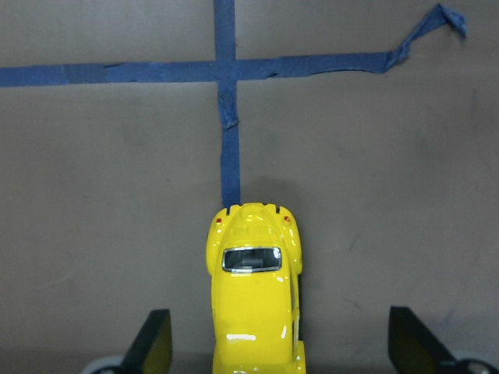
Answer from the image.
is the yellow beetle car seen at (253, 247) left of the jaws yes
